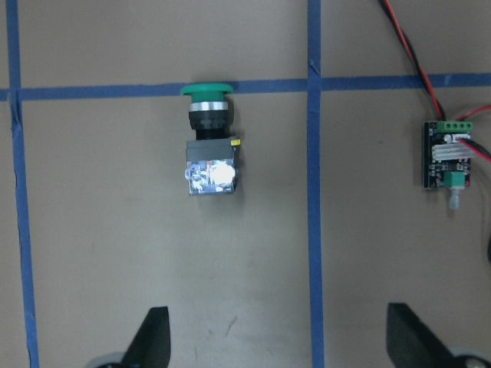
The small circuit board at pixel (447, 157): how wide? Measure in cm. Digits only. Answer: 3.5
What's the z-distance of the small circuit board at pixel (447, 157) from the camera? Measure in cm. Digits only. Answer: 26.0
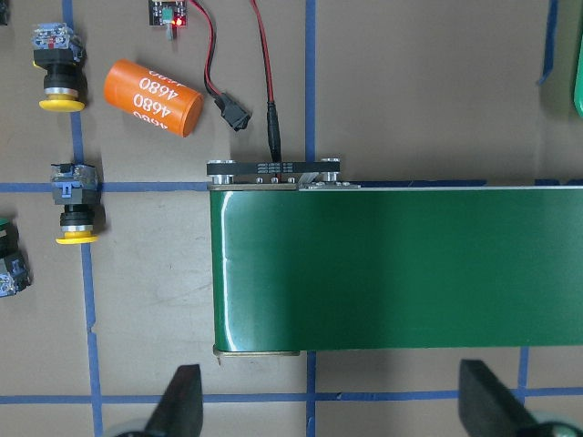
The plain orange cylinder at pixel (134, 88): how wide? Measure in cm. Digits only. Answer: 4.5
What's the z-distance of the plain orange cylinder at pixel (134, 88) from the camera? Measure in cm. Digits only. Answer: 38.4
